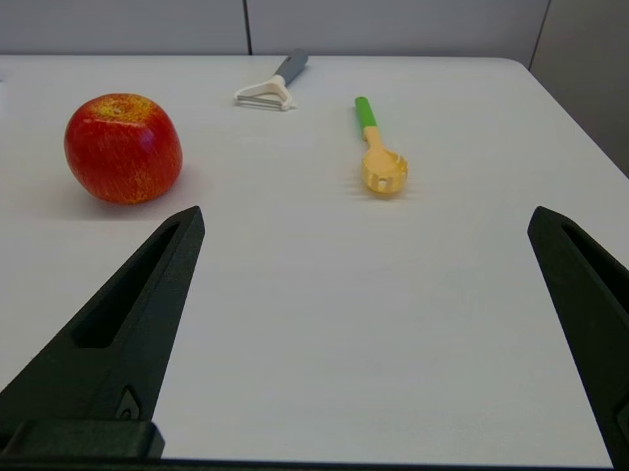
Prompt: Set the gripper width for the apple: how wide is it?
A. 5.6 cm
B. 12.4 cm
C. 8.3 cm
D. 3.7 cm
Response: C

